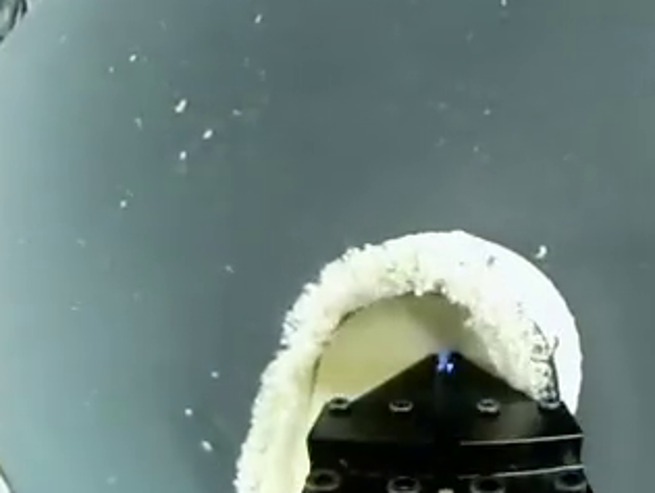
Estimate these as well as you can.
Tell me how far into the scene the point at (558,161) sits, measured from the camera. 105 mm.
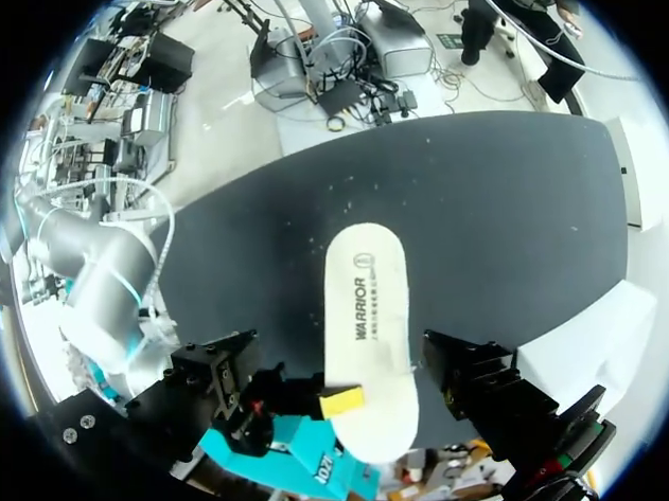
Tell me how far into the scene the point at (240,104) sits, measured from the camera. 1098 mm.
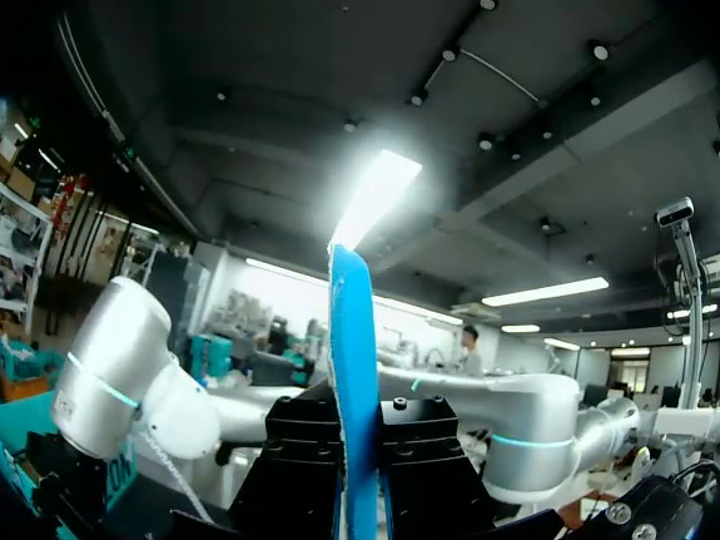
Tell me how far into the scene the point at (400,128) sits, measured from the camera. 2009 mm.
